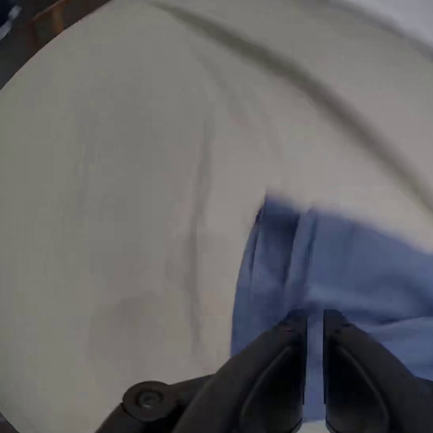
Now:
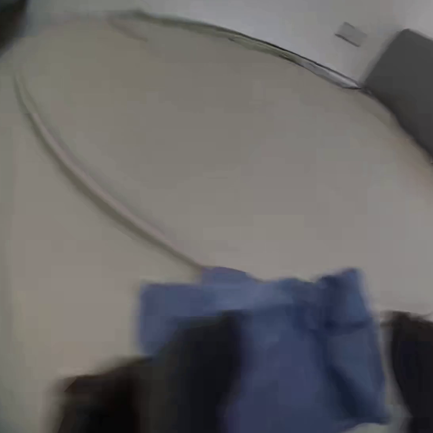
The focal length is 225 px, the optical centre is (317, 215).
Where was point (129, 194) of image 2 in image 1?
[429, 179]
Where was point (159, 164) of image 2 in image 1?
out of view
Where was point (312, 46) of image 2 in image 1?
out of view
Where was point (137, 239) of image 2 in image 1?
out of view
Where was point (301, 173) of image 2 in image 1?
out of view
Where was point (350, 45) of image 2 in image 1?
out of view
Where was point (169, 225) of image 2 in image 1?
out of view
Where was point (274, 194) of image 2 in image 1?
out of view
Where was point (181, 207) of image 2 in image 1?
out of view
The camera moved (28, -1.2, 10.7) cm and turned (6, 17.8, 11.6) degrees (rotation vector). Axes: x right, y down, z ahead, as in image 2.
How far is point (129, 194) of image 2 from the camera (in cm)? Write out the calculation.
In image 1: (429, 179)
Lens distortion: too large to triangulate
Estimated depth ≈ 21.3 cm
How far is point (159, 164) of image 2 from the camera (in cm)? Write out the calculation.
In image 1: out of view, so can't triangulate
Estimated depth ≈ 25.9 cm
